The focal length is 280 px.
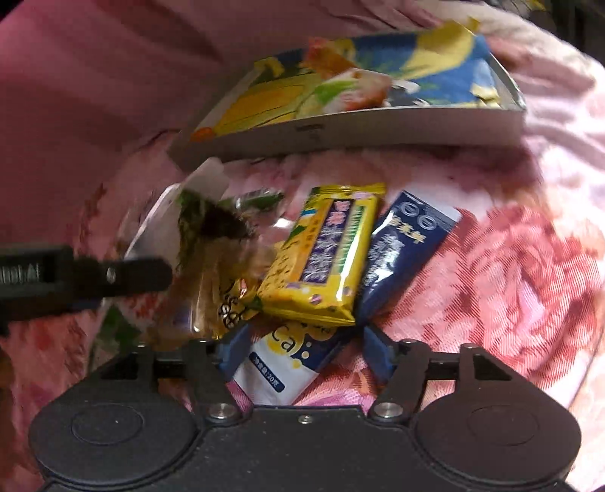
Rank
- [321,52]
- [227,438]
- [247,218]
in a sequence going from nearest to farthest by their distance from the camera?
1. [227,438]
2. [247,218]
3. [321,52]

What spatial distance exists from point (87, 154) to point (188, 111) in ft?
0.737

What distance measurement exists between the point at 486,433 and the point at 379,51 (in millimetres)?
424

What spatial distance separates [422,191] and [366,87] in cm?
10.4

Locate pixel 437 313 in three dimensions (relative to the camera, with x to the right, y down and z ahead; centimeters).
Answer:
(7.3, 2.9, 14.3)

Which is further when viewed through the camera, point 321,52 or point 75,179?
point 75,179

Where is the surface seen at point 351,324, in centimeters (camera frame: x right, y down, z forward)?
(2.3, 3.2, 13.8)

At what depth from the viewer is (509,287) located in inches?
5.33

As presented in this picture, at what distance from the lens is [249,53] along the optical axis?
0.422 metres

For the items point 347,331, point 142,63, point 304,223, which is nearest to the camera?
point 347,331

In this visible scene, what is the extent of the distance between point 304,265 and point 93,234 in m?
0.310

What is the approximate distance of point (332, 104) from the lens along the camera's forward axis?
8.34 inches

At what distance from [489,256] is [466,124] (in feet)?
0.305

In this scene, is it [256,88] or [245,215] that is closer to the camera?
[245,215]

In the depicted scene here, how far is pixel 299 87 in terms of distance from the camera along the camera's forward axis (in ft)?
1.058

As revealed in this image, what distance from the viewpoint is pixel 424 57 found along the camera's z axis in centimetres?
27.5

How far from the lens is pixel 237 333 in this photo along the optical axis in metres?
0.114

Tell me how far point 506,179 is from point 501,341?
0.122m

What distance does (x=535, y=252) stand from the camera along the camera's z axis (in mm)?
134

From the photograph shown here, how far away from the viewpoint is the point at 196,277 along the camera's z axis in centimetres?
17.3

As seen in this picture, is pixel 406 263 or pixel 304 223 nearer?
pixel 406 263

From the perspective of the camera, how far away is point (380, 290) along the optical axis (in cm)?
14.9

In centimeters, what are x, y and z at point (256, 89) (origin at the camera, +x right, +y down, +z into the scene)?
(-7.5, -26.1, 37.1)
